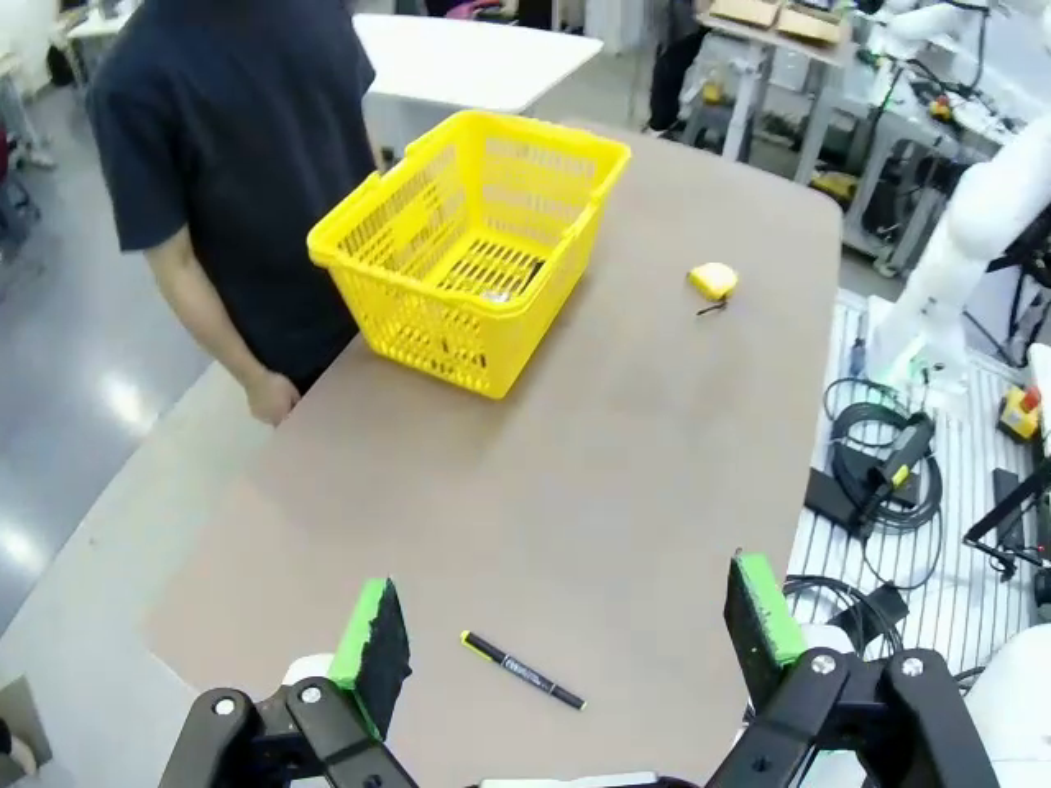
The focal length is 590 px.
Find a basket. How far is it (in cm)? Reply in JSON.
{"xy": [454, 255], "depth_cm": 84.8}
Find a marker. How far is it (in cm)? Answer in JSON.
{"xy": [468, 639], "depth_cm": 52.8}
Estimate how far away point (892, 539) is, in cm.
74.1
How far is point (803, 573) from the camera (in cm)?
72.0
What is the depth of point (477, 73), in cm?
133.6
